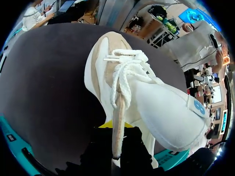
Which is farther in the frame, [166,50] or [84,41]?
[166,50]

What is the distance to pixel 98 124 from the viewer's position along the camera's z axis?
0.714ft

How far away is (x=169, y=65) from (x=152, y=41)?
161.7 cm

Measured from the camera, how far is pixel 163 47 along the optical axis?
2.126 ft

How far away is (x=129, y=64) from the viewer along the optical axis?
0.290ft

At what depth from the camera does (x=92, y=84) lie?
0.124 metres

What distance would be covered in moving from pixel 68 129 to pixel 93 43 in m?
0.336

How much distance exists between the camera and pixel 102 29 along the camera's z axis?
12.30 inches

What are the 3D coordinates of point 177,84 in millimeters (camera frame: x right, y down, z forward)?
(426, -35, 425)

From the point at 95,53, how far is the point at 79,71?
153mm

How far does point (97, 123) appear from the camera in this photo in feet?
0.715

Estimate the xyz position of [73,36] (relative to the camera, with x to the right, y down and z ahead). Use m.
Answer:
(-0.197, -0.241, 0.251)

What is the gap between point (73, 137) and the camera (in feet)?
0.594

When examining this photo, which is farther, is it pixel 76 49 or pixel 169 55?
pixel 169 55

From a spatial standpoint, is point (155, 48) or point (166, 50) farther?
point (166, 50)

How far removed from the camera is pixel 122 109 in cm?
7.7

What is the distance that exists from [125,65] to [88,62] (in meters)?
0.070
